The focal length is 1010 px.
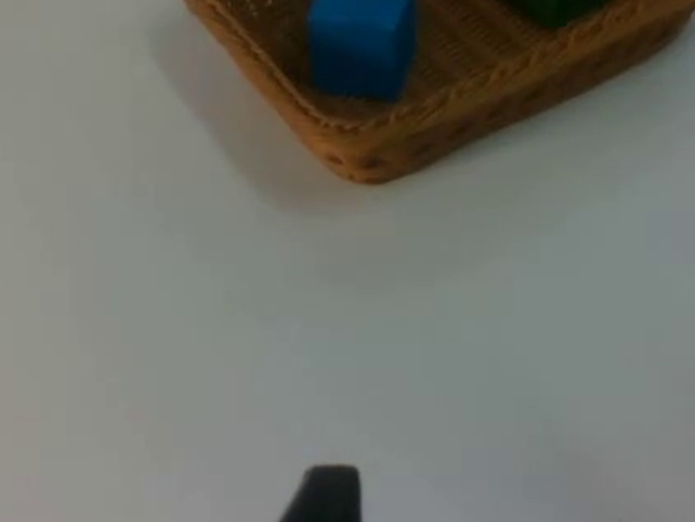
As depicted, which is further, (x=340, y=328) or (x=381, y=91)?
(x=381, y=91)

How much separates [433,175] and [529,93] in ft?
0.227

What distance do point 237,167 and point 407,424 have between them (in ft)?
0.614

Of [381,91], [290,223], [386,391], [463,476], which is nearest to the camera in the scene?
[463,476]

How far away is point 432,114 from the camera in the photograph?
489 mm

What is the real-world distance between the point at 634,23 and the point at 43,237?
0.329m

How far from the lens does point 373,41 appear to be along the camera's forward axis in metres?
0.542

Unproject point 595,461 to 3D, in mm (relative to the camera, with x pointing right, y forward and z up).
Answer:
(107, 435, -87)

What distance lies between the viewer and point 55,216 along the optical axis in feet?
1.779

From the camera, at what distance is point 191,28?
25.18 inches

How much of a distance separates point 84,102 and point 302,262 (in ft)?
0.595

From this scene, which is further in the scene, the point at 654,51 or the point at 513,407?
the point at 654,51

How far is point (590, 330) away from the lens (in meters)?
0.479

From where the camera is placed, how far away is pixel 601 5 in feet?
2.019

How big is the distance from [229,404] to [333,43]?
0.208 metres

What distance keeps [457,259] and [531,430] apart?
0.103m

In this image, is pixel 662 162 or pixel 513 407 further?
pixel 662 162

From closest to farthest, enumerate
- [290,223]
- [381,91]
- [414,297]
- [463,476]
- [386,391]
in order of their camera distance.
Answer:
[463,476] < [386,391] < [414,297] < [290,223] < [381,91]

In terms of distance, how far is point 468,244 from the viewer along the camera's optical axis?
51.7cm

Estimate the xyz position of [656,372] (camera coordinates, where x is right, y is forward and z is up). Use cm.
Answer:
(14.2, 46.3, -5.2)

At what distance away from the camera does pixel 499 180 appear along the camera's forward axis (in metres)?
0.545

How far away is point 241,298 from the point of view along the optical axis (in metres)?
0.501

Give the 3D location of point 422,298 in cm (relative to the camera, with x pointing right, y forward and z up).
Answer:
(3.7, 49.6, -1.9)
